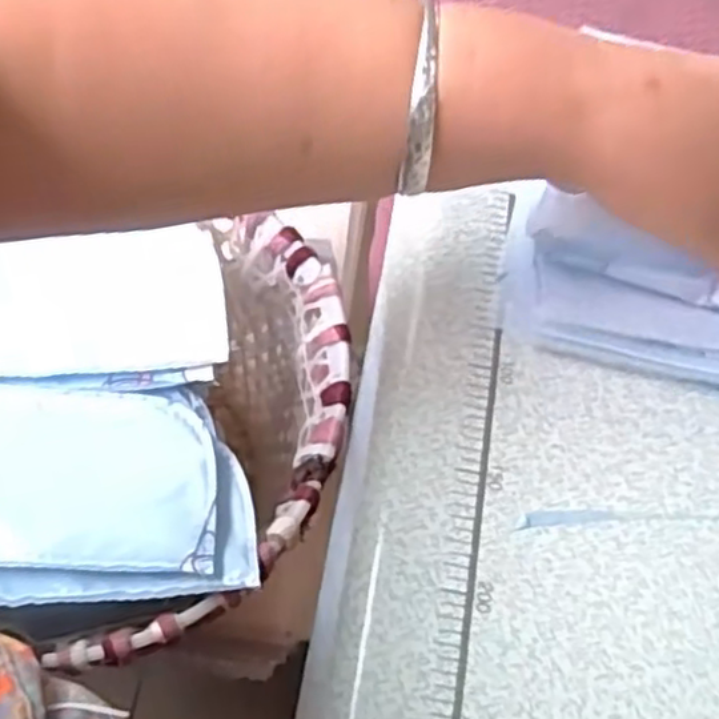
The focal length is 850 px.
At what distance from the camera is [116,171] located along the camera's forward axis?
27.6cm

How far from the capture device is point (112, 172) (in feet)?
0.906

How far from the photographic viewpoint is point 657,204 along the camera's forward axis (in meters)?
0.309

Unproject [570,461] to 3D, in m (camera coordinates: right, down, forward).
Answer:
(0.084, 0.042, 0.339)

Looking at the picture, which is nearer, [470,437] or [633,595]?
[633,595]

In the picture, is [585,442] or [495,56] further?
[585,442]

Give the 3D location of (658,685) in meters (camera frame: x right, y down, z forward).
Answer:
(0.105, 0.116, 0.291)

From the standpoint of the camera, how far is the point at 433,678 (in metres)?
0.282

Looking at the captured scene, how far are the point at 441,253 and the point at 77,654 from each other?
32.3 cm

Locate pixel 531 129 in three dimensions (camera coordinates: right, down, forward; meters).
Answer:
(0.055, -0.071, 0.288)

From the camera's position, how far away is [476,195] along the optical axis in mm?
412

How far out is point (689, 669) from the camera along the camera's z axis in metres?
0.295

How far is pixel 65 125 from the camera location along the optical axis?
0.265 meters

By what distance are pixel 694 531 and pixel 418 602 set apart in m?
0.114

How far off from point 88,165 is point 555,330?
19.1 cm

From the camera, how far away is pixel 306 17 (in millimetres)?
273

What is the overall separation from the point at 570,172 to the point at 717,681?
0.185 m

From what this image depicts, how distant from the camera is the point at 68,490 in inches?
20.78

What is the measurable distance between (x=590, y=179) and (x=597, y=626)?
0.157m

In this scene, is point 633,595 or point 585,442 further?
point 585,442

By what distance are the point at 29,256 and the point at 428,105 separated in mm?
387
